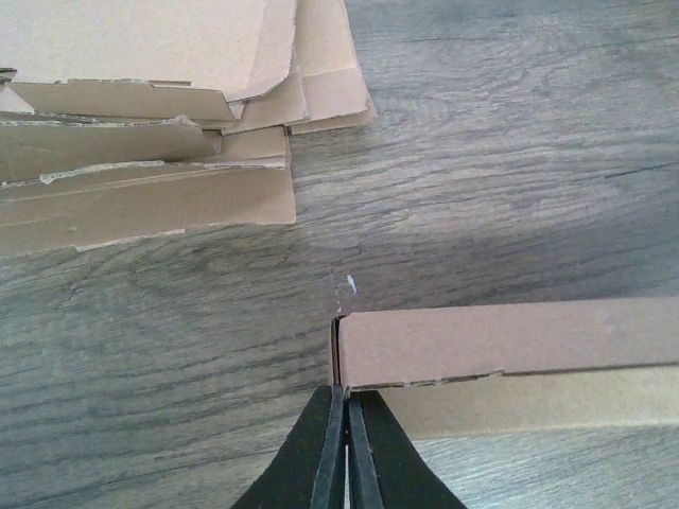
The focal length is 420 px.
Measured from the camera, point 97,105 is 24.7 cm away.
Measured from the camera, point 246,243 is 25.4 cm away.
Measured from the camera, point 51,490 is 20.4 cm away.
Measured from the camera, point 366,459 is 6.3 cm away.
